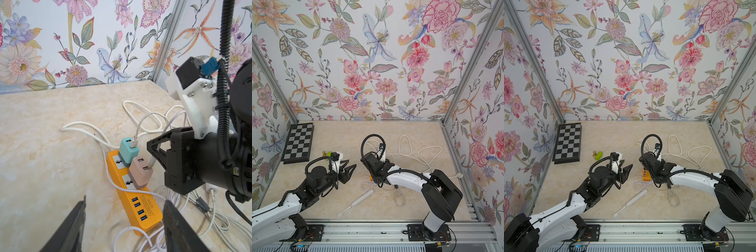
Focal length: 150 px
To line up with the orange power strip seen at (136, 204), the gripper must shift right.
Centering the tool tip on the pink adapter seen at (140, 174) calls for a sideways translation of 3 cm to the right.
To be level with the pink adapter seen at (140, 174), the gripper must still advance 13 cm.
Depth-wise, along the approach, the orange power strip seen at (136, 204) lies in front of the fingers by 10 cm.
